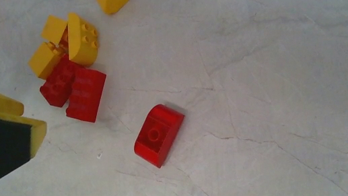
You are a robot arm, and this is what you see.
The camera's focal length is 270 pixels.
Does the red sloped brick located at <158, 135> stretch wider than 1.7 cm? Yes
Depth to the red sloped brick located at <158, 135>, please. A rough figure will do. 11 in
